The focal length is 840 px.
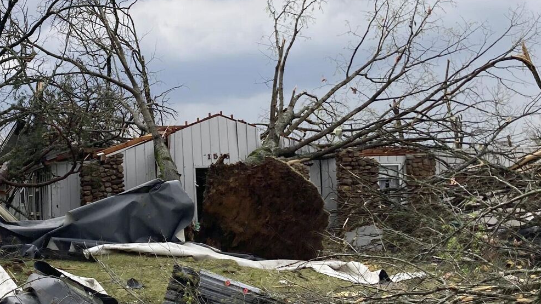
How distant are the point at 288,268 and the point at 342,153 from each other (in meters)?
5.37

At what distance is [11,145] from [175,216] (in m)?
3.18

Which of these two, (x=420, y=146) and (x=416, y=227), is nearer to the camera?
(x=416, y=227)

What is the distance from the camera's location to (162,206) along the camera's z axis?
12112 millimetres

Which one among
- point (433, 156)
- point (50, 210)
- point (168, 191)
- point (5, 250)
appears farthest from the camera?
point (50, 210)

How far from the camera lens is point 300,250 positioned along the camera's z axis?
13195 mm

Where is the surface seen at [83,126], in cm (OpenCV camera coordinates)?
(-307, -41, 1357)

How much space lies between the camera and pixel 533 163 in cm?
631

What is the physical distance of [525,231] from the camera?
22.4 ft

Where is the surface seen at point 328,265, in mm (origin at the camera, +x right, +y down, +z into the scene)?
(769, 1531, 11494)

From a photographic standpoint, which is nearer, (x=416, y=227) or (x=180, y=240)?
(x=416, y=227)

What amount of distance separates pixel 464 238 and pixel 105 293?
3.49m

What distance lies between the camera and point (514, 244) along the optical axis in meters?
5.26

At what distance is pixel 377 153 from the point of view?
1726 centimetres

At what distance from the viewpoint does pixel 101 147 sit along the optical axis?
666 inches

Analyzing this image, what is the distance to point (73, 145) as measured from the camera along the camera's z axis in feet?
44.4

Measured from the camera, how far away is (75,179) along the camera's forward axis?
601 inches

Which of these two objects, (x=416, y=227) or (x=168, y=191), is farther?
(x=168, y=191)

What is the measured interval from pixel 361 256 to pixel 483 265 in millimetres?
1067

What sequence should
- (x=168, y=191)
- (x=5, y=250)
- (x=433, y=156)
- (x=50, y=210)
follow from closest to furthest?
(x=433, y=156), (x=5, y=250), (x=168, y=191), (x=50, y=210)

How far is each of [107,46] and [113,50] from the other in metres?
0.17

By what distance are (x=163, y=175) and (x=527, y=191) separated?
10830 mm

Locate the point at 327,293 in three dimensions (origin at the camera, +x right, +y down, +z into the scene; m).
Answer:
(0.40, 1.02, 6.17)
